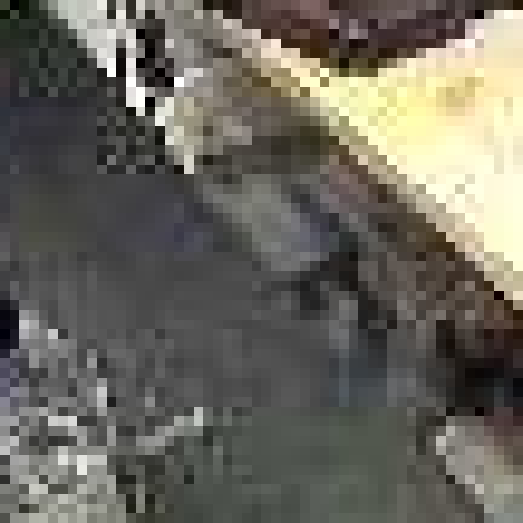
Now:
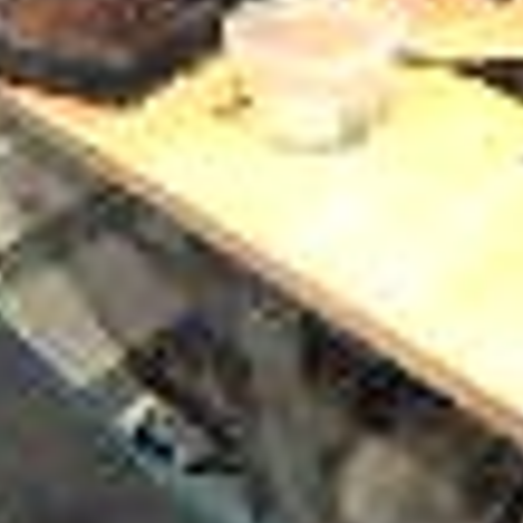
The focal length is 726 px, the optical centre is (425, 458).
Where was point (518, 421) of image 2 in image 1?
out of view
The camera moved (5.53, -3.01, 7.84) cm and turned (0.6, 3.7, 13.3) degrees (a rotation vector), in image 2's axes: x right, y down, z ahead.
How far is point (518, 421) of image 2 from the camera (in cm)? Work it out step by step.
Same point in image 1: out of view, so can't triangulate
Depth ≈ 35.5 cm
